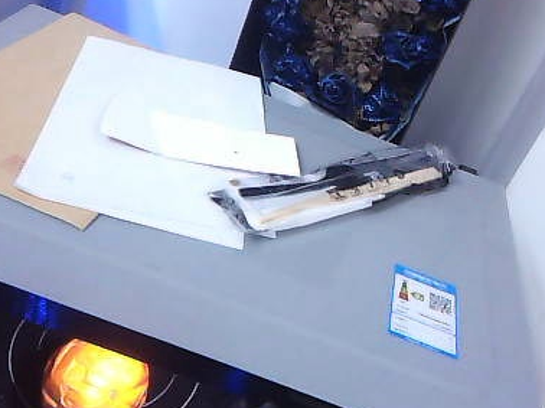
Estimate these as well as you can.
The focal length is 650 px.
Q1. How far away does the point at column 401, row 206 sit from the point where this was shot? No need to be exact.
A1. roughly 499 mm

Q2. How far into the scene is the point at column 42, row 283, counting from the camera? No need to be exact.
A2. roughly 353 mm

Q3. Does the point at column 170, row 201 fall at a range of less than 1000 mm from the camera? Answer yes or no.
A3. yes

Q4. Taking depth into account, what's the distance between the point at column 401, row 206 and the point at column 185, row 133? No need to be exact.
A4. roughly 173 mm

Q5. Estimate the camera's range to the point at column 284, row 87. No need to be exact.
A5. roughly 704 mm

Q6. What is the true 3D distance from the point at column 284, row 87 to the point at column 52, row 222? No need to be exact.
A6. roughly 372 mm

Q7. distance from camera to the point at column 117, row 179? No need to be exact.
A7. roughly 427 mm

